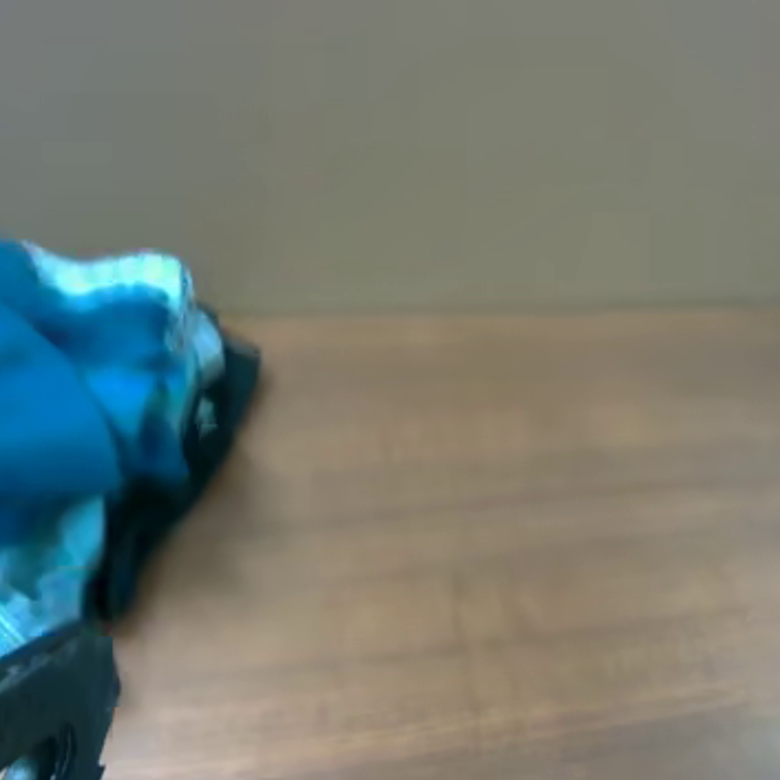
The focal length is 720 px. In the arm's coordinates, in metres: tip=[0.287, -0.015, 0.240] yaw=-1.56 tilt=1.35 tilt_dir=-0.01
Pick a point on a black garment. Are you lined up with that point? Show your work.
Black garment: at (144, 511)
Where the gripper would land if it went straight down: below the picture
Offset right in the picture ~ -0.155 m
Offset up in the picture ~ 0.213 m
Picture right, in the arm's axes = (cos(yaw), sin(yaw)) = (cos(-1.56), sin(-1.56)) = (0.011, -1.000)
Picture up, in the arm's axes = (-sin(yaw), cos(yaw)) = (1.000, 0.011)
Move = offset right * picture right + offset up * picture up = -0.155 * (0.011, -1.000) + 0.213 * (1.000, 0.011) = (0.211, 0.157) m
New position = tip + move = (0.287, -0.015) + (0.211, 0.157) = (0.498, 0.142) m
Distance to move = sqrt(0.211**2 + 0.157**2) = 0.263 m
Lined up (within 0.02 m)? 0.263 >= 0.02, so no
